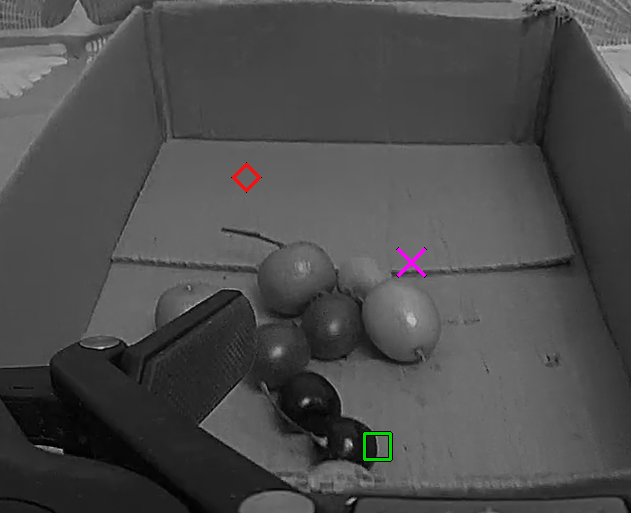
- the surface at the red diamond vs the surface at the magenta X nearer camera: the surface at the magenta X
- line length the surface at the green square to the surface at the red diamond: 22.4 cm
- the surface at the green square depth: 31.0 cm
